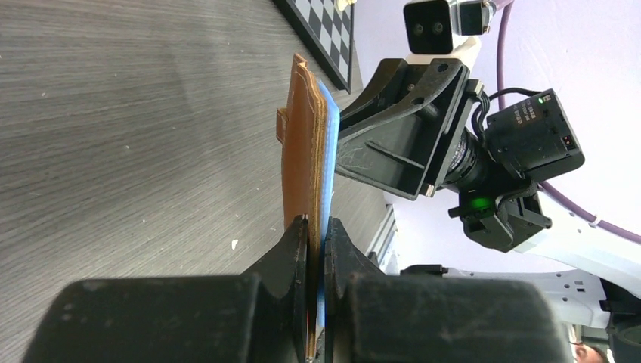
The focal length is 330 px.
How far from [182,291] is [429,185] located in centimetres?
21.7

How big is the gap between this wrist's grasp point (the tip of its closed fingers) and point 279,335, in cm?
9.4

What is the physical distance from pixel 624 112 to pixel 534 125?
513mm

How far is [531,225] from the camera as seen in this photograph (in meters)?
0.313

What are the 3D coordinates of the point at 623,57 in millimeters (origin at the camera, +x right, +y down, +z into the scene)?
(527, -217, 562)

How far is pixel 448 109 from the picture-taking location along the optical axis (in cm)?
21.8

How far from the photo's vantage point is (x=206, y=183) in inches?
11.40

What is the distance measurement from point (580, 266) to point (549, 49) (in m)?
0.442

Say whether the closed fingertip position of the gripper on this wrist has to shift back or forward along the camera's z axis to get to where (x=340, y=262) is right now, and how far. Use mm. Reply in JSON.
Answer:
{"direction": "back", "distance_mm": 60}

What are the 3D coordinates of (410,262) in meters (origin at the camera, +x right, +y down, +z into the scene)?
(0.242, 0.214, 0.875)

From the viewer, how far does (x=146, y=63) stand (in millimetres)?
246

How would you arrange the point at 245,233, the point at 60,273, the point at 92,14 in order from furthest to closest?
the point at 245,233
the point at 92,14
the point at 60,273

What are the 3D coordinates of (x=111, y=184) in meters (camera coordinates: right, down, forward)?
(-0.138, 0.002, 0.214)

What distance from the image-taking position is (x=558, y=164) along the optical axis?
26.2 cm

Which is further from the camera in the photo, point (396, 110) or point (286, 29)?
point (286, 29)

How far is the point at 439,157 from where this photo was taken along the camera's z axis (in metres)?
0.234

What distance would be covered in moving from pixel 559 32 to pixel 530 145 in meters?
0.485

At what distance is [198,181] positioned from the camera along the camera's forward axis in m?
0.280

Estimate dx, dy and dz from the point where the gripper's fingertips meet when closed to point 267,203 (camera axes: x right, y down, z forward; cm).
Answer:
(-5.7, 0.6, 21.7)

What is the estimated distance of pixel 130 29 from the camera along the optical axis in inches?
9.31

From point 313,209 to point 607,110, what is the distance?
0.732 meters

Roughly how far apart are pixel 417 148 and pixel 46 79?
23.2 centimetres

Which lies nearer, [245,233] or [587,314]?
[245,233]

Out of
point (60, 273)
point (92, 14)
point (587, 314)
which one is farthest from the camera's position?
point (587, 314)

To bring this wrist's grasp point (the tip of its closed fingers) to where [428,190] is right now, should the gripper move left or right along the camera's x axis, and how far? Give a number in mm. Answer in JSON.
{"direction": "right", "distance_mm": 80}

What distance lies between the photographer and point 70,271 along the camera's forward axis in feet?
0.617

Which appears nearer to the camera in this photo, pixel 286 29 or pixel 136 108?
pixel 136 108
